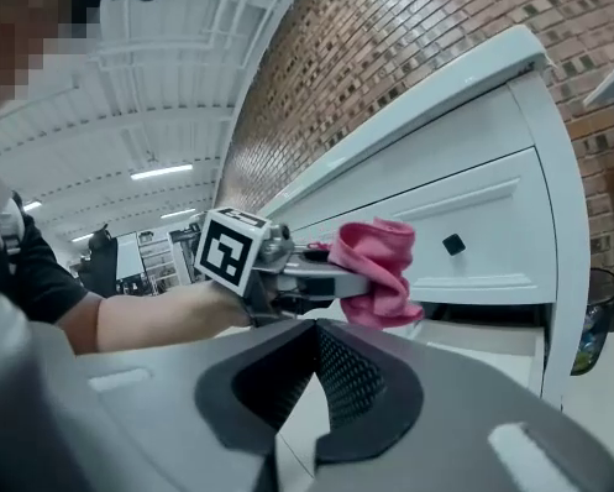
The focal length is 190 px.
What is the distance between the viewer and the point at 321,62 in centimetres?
85.3

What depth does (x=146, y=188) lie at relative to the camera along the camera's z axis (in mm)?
3741

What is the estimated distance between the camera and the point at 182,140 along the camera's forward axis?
2775mm

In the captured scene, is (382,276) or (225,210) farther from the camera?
(225,210)

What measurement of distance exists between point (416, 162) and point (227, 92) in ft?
10.111

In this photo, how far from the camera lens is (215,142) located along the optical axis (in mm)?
3178

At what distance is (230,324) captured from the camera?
20.8 centimetres

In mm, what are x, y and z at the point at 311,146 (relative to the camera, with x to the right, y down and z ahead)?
(30, -685, 1181)

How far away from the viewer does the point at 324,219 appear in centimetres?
54.1

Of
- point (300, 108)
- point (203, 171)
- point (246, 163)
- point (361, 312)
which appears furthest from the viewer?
point (203, 171)

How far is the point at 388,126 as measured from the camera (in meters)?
0.258

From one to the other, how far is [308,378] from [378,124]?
0.358m

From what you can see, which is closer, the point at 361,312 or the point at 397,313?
the point at 397,313

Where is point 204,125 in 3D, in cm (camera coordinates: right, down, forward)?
(-178.9, -202.1, 261.4)

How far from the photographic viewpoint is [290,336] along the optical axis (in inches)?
3.50

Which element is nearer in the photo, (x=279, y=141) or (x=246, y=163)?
(x=279, y=141)

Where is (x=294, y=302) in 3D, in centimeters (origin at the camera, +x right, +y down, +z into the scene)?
(-1.5, 6.7, 22.0)

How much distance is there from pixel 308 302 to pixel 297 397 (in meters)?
0.142

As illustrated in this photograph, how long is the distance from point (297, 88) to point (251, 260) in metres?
1.511

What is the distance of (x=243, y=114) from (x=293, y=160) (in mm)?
1421

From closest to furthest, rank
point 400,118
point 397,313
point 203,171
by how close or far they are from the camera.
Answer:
1. point 397,313
2. point 400,118
3. point 203,171

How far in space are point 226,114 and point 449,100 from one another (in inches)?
129.30

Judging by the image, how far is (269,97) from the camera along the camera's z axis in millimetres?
1445
